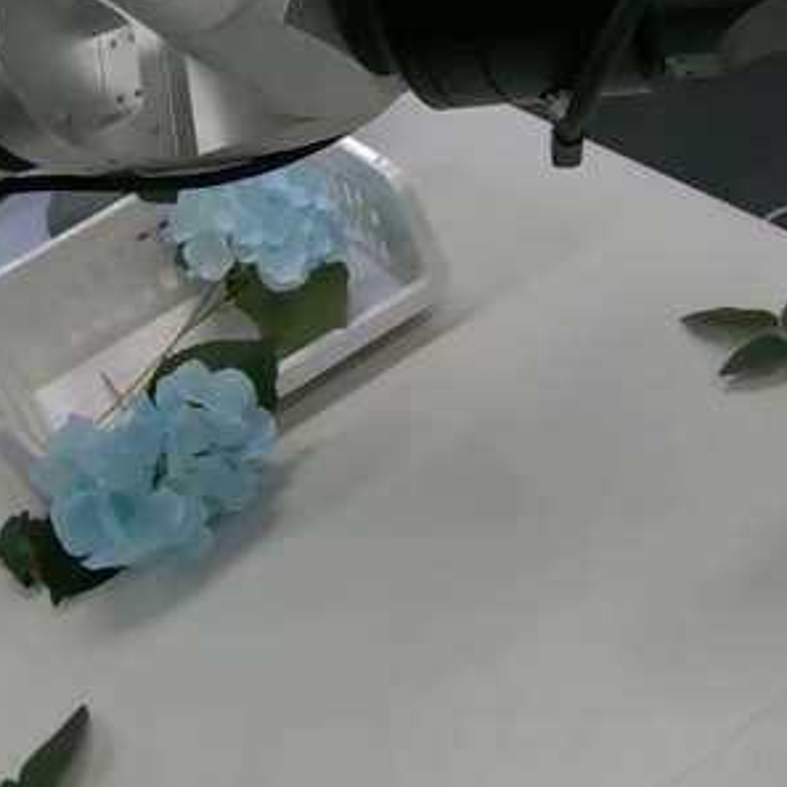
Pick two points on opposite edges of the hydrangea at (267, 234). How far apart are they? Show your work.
True size: about 12.2 cm
Endpoints: (183, 253), (338, 219)
Size in pixels = sqrt((338 - 183)^2 + (253 - 219)^2) = 159 px
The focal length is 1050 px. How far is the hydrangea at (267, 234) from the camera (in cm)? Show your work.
Depth = focal length * true size / size in pixels = 1050 * 12.2 / 159 = 80.6 cm
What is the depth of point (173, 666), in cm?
67.9
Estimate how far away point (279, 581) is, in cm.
70.5
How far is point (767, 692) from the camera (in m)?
0.538
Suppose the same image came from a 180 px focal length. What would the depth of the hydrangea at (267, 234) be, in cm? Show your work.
Depth = focal length * true size / size in pixels = 180 * 12.2 / 159 = 13.8 cm
